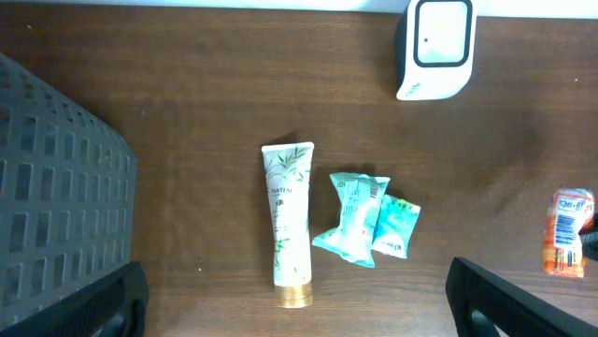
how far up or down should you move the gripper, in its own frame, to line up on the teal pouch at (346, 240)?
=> Move the gripper 17.7 centimeters down.
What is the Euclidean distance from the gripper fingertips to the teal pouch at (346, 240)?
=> Around 30.0 centimeters to the teal pouch at (346, 240).
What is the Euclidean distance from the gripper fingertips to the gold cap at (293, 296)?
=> Around 30.9 centimeters to the gold cap at (293, 296).
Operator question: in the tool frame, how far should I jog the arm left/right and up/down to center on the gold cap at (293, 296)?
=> Move the gripper 0.7 centimeters left and 23.6 centimeters down.
